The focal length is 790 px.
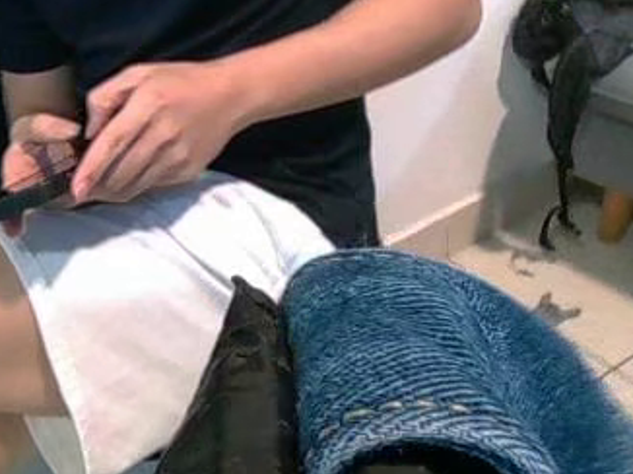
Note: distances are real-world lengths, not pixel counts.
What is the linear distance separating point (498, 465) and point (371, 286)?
2.9 centimetres

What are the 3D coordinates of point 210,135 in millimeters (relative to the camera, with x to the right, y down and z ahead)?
(-74, -71, 541)

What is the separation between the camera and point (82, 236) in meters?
0.558

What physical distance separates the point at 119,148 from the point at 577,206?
96.1 cm

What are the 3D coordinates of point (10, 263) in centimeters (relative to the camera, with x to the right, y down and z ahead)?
(-21.3, 1.8, 52.7)

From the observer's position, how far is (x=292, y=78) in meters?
0.580

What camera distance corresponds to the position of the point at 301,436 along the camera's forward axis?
69 mm

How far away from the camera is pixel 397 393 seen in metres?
0.068

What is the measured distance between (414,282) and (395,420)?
2.9 centimetres

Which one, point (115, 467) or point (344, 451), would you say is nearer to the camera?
point (344, 451)

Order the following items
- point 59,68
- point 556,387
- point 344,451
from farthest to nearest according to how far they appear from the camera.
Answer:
1. point 59,68
2. point 556,387
3. point 344,451

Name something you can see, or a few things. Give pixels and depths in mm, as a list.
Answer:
- denim (453,372): 72 mm

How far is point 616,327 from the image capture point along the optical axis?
1.114 metres

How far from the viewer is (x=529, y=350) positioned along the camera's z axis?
0.332 ft

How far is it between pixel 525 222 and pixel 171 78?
0.884 metres

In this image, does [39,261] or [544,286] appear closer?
[39,261]

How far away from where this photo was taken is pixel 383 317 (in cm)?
8.2

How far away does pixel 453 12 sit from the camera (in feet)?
2.123
